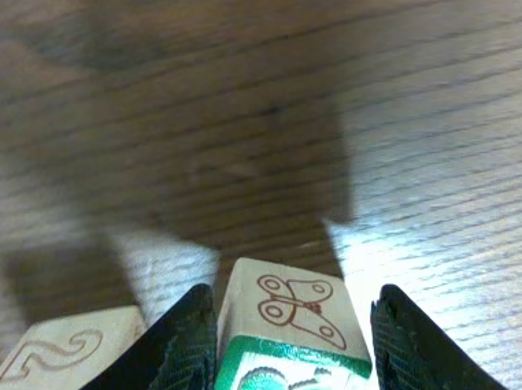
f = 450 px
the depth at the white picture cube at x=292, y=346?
The white picture cube at x=292, y=346 sits about 0.084 m away.
